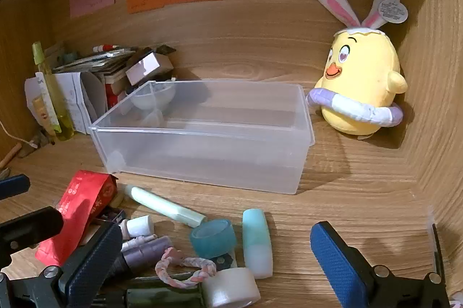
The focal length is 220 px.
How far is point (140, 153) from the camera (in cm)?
25.7
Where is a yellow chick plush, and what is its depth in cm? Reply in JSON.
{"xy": [361, 84], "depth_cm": 24.3}
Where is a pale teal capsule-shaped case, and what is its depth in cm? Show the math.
Pixel: (257, 249)
Opposite edges: (242, 245), (271, 242)
Size in pixels = √((271 − 242)² + (245 − 242)²) = 29 px
True size ≈ 2.5 cm
Depth = focal length × true size / size in pixels = 220 × 2.5 / 29 = 19.0 cm
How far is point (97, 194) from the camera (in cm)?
21.5
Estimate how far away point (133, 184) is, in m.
0.276
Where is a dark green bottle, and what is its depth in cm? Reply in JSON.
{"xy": [162, 301], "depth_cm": 12.3}
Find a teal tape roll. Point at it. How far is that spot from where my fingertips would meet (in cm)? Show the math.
Where the fingertips would meet: at (217, 223), depth ≈ 12.9 cm
Teal tape roll: at (213, 240), depth ≈ 17.0 cm
Ahead = object depth − fingertip depth = 17.0 − 12.9 = 4.1 cm
Right of the fingertips ≈ -0.3 cm
Down from the fingertips ≈ 2.6 cm
Straight-line distance = √(ahead² + right² + down²) = √(4.1² + (-0.3)² + 2.6²) = 4.9 cm
